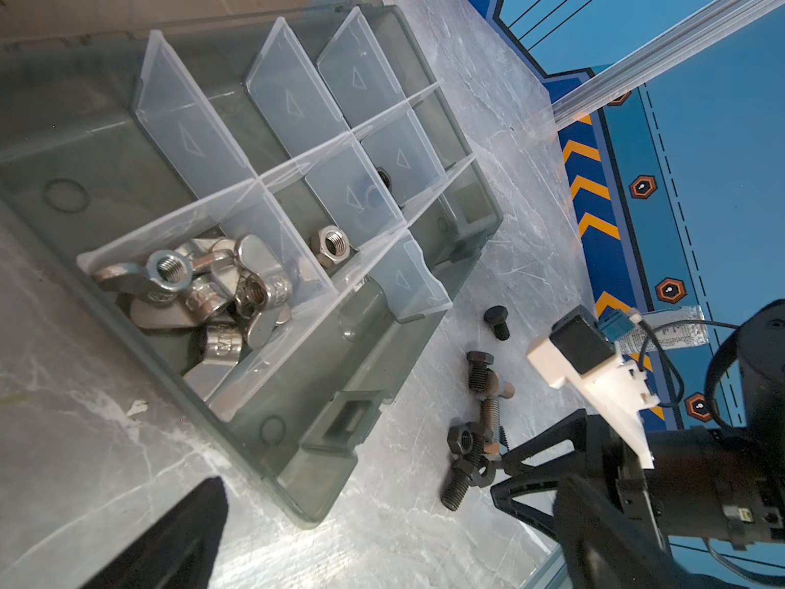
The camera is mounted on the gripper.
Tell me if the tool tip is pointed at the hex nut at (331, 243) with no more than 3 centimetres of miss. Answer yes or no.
No.
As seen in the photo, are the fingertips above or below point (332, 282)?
The fingertips appear below point (332, 282) in the photo.
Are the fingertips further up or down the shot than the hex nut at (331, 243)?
In the shot, the fingertips appear further down.
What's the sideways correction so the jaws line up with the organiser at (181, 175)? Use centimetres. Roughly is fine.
It comes to 11 centimetres left.
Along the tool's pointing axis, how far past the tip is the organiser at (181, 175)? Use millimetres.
About 133 millimetres along the axis.
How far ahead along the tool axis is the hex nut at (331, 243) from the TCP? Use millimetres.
About 166 millimetres.
